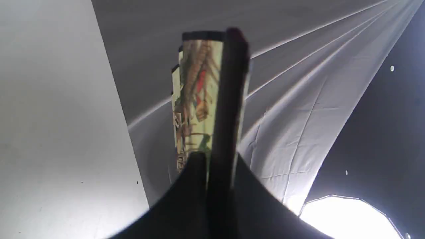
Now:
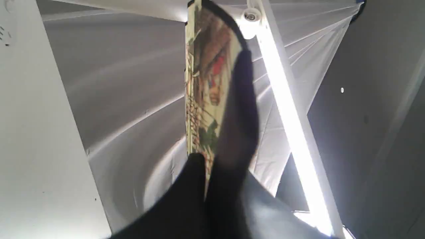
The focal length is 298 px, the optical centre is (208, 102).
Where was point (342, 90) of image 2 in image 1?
[392, 68]
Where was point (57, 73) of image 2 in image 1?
[97, 36]
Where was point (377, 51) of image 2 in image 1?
out of view
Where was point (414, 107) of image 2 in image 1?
out of view
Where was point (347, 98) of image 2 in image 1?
[400, 77]
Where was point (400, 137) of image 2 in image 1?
out of view
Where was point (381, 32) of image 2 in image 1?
out of view
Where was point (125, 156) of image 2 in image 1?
[161, 130]
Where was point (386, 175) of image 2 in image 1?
out of view
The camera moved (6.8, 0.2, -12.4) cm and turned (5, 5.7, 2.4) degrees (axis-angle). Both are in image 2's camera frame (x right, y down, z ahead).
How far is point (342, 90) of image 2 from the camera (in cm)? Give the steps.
Match in image 1: (392, 68)
Lens distortion: small
Without the rotation = (392, 68) rotated by (-5, -5.7, -2.4) degrees = (351, 89)
Disparity in x = 351 - 342 = 9 px, too small to triangulate
Estimated depth ≈ 382.8 cm
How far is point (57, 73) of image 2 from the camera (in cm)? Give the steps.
Match in image 1: (97, 36)
Lens distortion: small
Without the rotation = (97, 36) rotated by (-5, -5.7, -2.4) degrees = (62, 66)
Disparity in y = 66 - 73 = -7 px, too small to triangulate
Estimated depth ≈ 54.9 cm
